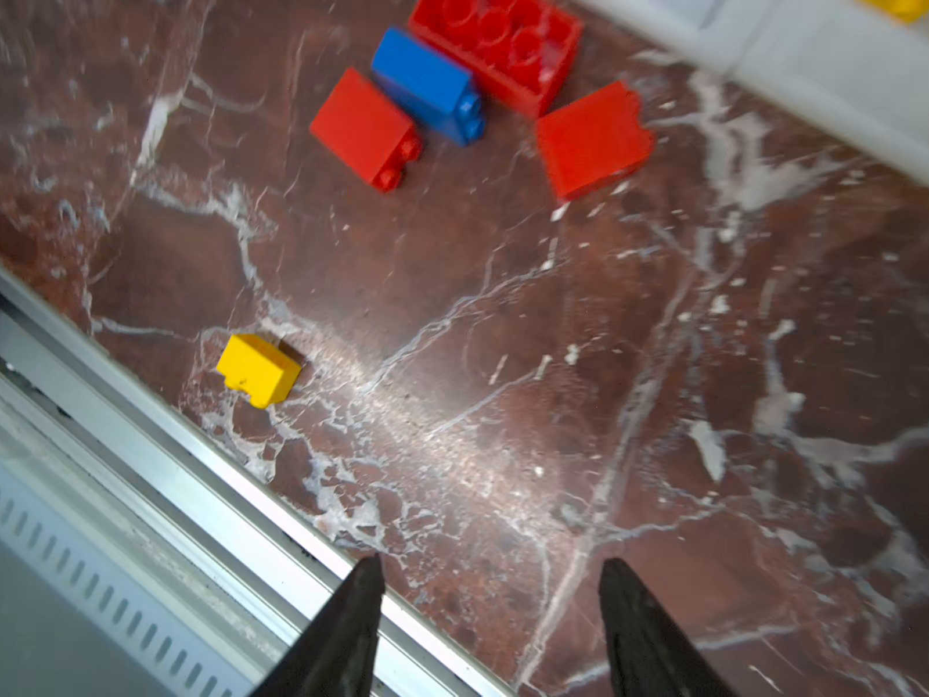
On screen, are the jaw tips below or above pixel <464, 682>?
The jaw tips appear above pixel <464, 682> in the 2D image.
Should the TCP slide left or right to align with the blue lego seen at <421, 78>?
Pretty sure it's left.
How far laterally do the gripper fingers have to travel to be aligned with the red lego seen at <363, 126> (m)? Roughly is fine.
Estimate: 0.05 metres left.
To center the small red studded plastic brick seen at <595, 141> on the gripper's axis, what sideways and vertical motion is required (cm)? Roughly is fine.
Go 5 centimetres right and 9 centimetres up.
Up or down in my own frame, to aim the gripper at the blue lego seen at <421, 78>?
Go up.
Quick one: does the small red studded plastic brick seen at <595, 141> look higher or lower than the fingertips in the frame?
The small red studded plastic brick seen at <595, 141> is higher in the frame.
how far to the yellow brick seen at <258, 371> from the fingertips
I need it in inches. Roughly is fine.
6 inches.
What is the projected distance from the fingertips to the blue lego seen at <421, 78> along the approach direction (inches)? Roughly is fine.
The blue lego seen at <421, 78>: 5 inches.
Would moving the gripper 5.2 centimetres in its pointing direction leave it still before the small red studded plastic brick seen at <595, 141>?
Yes
